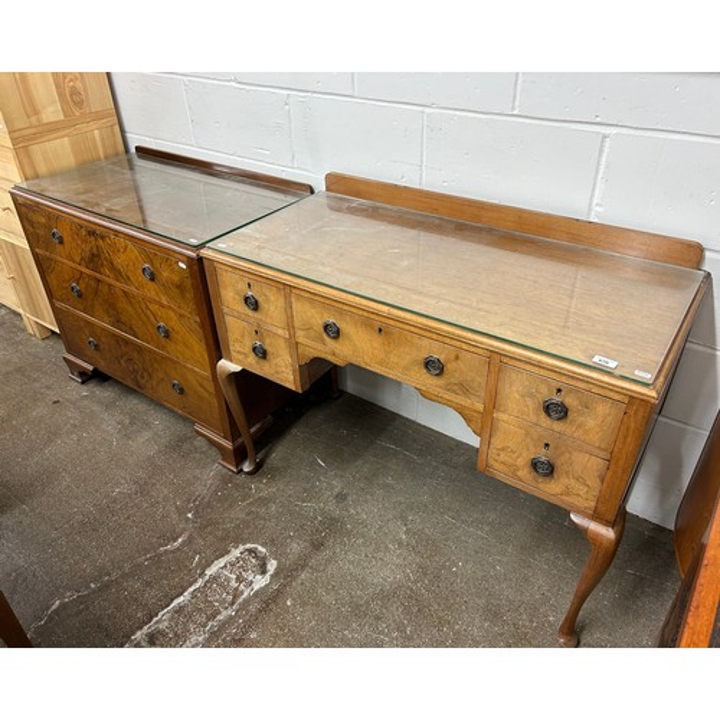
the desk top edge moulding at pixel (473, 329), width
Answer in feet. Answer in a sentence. It measures about 3.5 ft.
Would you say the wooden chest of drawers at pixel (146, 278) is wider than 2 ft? Yes.
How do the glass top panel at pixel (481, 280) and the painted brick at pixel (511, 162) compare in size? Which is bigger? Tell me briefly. In real life, the glass top panel.
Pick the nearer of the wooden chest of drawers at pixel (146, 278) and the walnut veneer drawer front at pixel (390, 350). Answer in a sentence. The walnut veneer drawer front is in front.
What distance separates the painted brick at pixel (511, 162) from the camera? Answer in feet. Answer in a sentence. It's about 7.1 ft away.
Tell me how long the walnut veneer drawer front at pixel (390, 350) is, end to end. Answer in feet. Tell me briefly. About 1.5 ft, I think.
